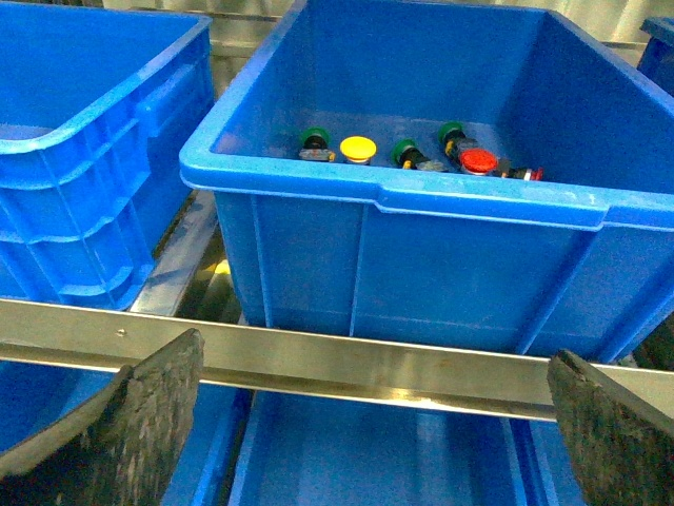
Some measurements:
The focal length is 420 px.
Depth check: which is nearer the camera, the steel rail seen at [348, 364] or the yellow-capped button seen at [356, 148]? Answer in JSON. -> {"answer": "steel rail"}
Compute the depth of the red-capped button seen at [478, 160] in camera coordinates. [cm] Answer in JSON. -> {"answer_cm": 53.0}
Which sits further from the lens, pixel [93, 334] or pixel [311, 18]? Answer in JSON. -> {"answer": "pixel [311, 18]"}
Using depth, how far is the steel rail seen at [348, 364] from the yellow-capped button seen at [356, 148], in cm? Answer in JSON. -> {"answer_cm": 30.3}
Find the distance between pixel [93, 334] and pixel [309, 327]. [cm] Answer in JSON. -> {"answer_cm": 16.2}
How far away does pixel [75, 299] sit from the point where this was shot, in cm? Answer in JSON. -> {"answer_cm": 33.8}
I'd like to know how much farther pixel [108, 304] is than pixel [78, 460] from where the camera is. [cm] Answer in JSON. -> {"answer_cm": 28.2}
